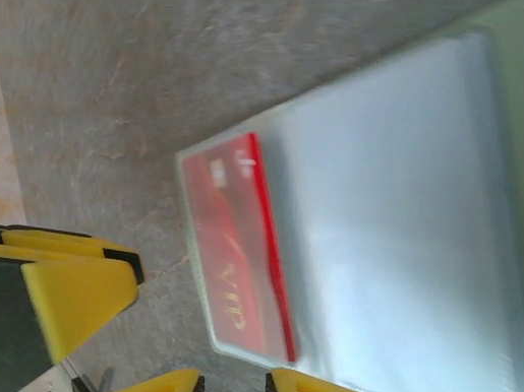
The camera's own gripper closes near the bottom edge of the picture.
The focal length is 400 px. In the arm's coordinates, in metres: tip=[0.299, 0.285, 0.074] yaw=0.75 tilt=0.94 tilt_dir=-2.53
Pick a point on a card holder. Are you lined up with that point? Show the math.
Card holder: at (393, 230)
Spot straight below the gripper: (381, 311)
Error right in the image ≈ -0.001 m
Error up in the image ≈ 0.027 m
Image right, in the arm's axes = (cos(yaw), sin(yaw)) = (cos(0.75), sin(0.75)) = (0.732, 0.682)
Image up, in the arm's axes = (-sin(yaw), cos(yaw)) = (-0.682, 0.732)
Move = error right * image right + error up * image up = -0.001 * (0.732, 0.682) + 0.027 * (-0.682, 0.732) = (-0.019, 0.019) m
Target = tip + move = (0.299, 0.285) + (-0.019, 0.019) = (0.280, 0.304) m
Distance to move = sqrt((-0.019)^2 + 0.019^2) = 0.027 m
Lined up (within 0.02 m)? 0.027 >= 0.02, so no
